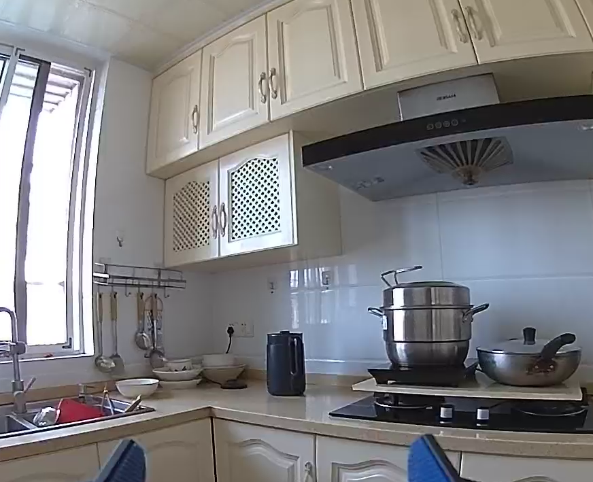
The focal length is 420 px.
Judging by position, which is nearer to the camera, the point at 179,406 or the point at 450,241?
the point at 179,406

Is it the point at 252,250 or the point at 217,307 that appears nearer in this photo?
the point at 252,250

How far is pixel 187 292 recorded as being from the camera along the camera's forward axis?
2011 mm

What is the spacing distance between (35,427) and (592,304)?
6.013 ft

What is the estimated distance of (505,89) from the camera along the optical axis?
116.6 cm

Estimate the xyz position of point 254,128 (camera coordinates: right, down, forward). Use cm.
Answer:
(-15.1, -43.2, 154.2)

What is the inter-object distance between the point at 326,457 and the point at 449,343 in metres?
0.47

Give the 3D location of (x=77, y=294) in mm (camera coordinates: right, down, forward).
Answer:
(-936, 192, 1608)

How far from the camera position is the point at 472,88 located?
113.3cm

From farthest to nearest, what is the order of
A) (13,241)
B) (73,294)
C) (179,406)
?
(73,294)
(13,241)
(179,406)

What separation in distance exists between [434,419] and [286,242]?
0.81m

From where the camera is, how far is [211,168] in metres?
1.82

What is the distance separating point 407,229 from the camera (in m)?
1.61

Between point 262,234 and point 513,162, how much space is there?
0.95m

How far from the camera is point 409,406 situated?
1.12 m

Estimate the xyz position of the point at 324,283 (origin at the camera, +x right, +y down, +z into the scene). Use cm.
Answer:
(11.9, 18.1, 180.7)

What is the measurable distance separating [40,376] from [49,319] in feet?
0.92

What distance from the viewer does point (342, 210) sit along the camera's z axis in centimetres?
178.5

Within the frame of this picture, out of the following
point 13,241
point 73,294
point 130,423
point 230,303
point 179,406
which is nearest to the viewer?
point 130,423

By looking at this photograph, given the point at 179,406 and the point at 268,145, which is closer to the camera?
the point at 179,406

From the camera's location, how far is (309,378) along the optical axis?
5.626ft

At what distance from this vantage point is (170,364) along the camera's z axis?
168.8 centimetres

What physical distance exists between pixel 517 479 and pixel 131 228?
176.5 cm
